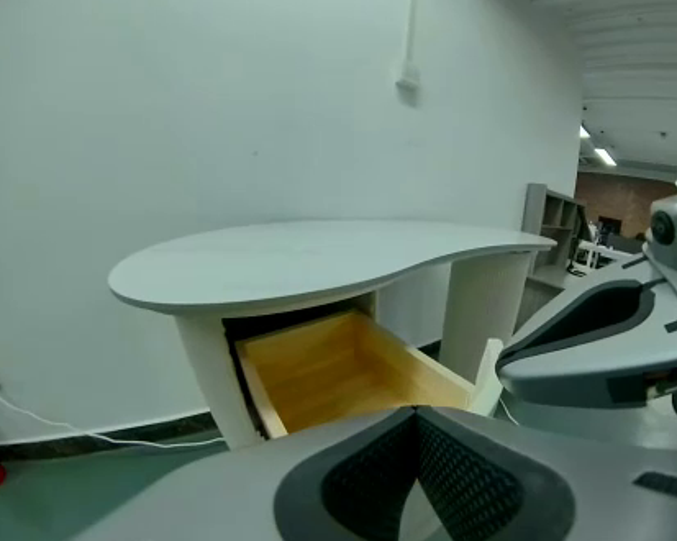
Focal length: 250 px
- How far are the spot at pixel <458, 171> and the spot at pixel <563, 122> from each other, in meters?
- Going straight from the spot at pixel <458, 171> to the spot at pixel <563, 122> covers 1.290 meters.
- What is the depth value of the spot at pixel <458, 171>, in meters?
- The image puts the spot at pixel <458, 171> at a depth of 1.008 meters.
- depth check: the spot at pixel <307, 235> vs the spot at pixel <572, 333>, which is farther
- Checking the spot at pixel <307, 235> against the spot at pixel <572, 333>, the farther from the camera turns out to be the spot at pixel <307, 235>.
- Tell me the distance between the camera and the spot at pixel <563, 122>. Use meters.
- The camera sees the spot at pixel <563, 122> at a depth of 1.213 meters.
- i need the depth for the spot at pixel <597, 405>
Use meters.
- The depth of the spot at pixel <597, 405> is 0.059 meters.
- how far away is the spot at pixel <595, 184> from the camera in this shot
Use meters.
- From the lens, the spot at pixel <595, 184> is about 3.377 meters away.
